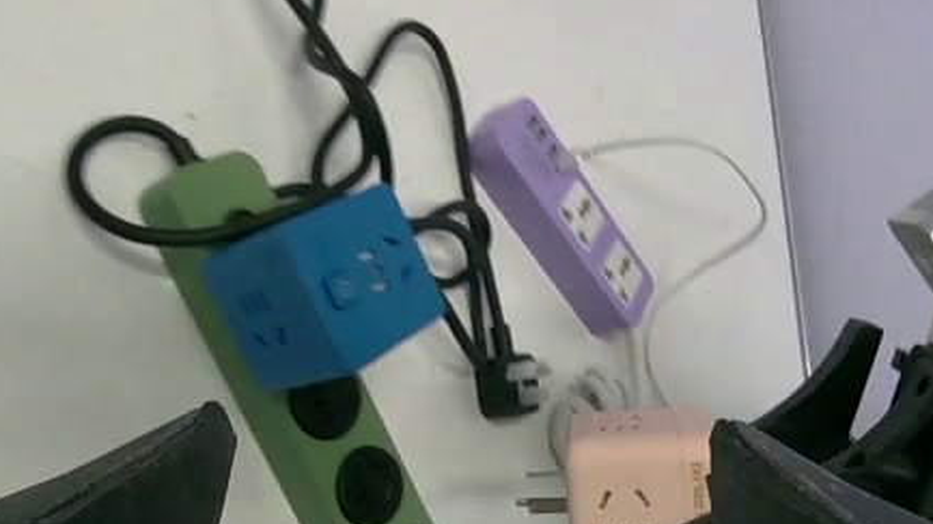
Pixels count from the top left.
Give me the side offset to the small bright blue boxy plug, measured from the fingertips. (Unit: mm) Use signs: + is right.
-60

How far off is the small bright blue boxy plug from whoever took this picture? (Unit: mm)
300

